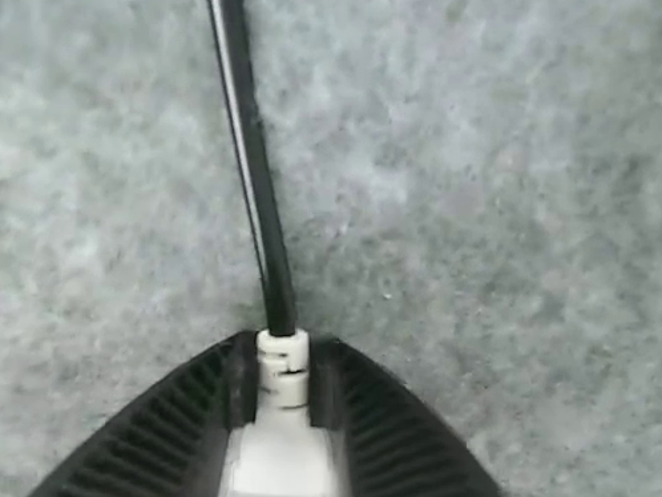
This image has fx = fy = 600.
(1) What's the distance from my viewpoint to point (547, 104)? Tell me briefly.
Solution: Around 105 mm.
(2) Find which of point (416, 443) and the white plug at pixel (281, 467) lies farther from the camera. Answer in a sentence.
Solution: My answer is the white plug at pixel (281, 467).
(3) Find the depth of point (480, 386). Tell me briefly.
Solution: 127 mm or so.
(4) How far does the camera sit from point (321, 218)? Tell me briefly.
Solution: Estimated at 111 mm.
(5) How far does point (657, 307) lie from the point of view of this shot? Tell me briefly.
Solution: Around 122 mm.
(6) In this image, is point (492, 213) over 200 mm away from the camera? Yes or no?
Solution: no
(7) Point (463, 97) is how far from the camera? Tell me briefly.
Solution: Looks like 104 mm.
